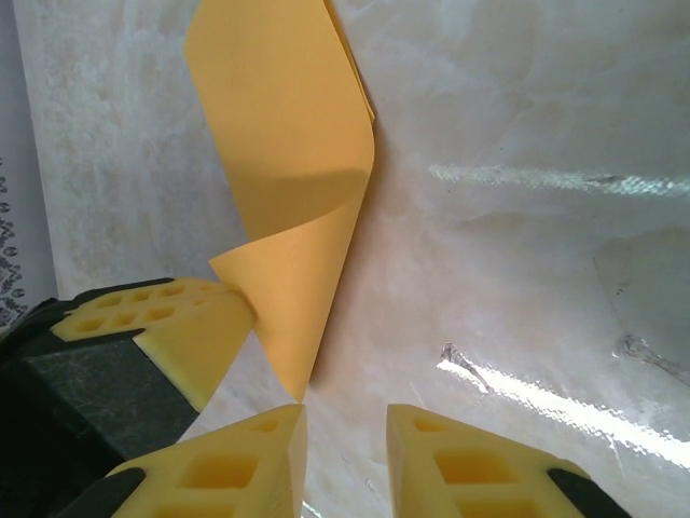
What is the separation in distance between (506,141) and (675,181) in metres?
0.040

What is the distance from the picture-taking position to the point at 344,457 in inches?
7.38

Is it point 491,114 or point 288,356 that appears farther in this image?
point 288,356

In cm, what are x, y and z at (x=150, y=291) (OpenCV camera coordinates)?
(-7.6, 1.1, 16.5)

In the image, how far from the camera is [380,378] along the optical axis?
0.164m

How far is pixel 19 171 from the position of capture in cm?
53.7

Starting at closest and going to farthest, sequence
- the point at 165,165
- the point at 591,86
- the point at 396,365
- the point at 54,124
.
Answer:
the point at 591,86
the point at 396,365
the point at 165,165
the point at 54,124

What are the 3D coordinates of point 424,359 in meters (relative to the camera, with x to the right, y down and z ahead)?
(0.027, 0.033, 0.146)

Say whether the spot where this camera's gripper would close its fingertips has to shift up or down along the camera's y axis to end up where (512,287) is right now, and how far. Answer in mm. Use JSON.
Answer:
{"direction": "up", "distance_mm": 29}

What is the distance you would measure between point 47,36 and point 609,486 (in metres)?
0.540

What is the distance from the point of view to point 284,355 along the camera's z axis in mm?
167

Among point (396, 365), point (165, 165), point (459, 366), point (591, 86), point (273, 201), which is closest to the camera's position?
point (591, 86)

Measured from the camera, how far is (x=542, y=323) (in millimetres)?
115

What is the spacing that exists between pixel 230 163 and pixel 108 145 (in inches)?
7.51

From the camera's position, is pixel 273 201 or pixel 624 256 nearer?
pixel 624 256

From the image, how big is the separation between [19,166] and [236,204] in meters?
0.491

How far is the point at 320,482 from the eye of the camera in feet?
0.671

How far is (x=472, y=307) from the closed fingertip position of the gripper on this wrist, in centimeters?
5.7

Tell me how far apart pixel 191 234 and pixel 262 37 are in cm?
12.7

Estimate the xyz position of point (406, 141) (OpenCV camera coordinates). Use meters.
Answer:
(0.020, -0.039, 0.137)

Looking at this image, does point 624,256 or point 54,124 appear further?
point 54,124

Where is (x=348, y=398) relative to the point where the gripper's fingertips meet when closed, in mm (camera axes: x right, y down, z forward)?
(1, 22, 86)

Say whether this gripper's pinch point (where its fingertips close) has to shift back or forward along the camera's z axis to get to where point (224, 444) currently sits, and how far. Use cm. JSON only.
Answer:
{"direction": "back", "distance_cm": 2.2}

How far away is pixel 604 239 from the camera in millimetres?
102

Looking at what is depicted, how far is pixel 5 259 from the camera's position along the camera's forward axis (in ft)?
1.831

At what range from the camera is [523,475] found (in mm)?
61
